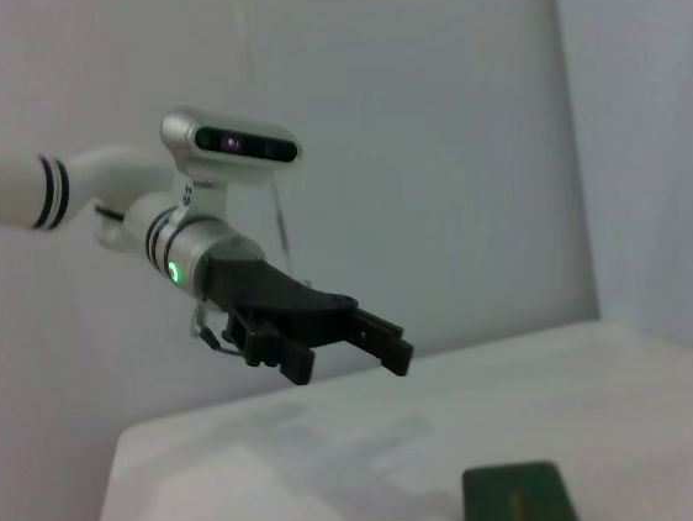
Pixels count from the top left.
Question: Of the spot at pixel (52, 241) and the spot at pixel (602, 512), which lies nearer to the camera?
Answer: the spot at pixel (602, 512)

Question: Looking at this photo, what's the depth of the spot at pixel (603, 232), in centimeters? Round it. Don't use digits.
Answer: eighty-seven centimetres

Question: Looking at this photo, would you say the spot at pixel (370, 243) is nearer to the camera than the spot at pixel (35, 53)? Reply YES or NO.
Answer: NO

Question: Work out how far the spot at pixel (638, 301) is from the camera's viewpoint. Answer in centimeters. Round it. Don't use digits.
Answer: eighty-four centimetres

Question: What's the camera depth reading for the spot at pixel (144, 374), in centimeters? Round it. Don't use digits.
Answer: eighty-two centimetres

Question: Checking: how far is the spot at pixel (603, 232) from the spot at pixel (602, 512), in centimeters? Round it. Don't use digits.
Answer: forty-five centimetres

